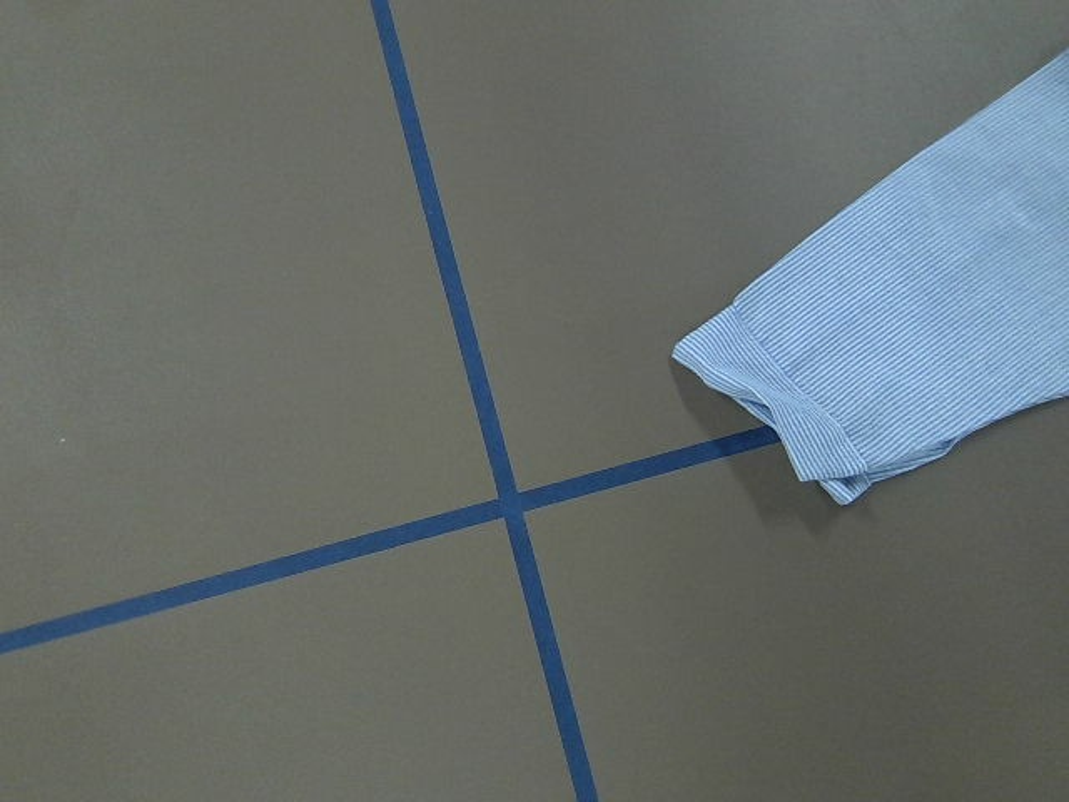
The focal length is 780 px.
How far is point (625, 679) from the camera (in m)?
0.38
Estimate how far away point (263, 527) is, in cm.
39.0
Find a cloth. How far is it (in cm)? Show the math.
Pixel: (911, 324)
Endpoints: (864, 195), (1020, 408)
Size in the image = sqrt((1020 - 864)^2 + (408 - 195)^2) = 264 px
Real size ≈ 13.4 cm
Distance = focal length * real size / size in the image = 780 * 13.4 / 264 = 39.6 cm
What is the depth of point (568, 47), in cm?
42.9
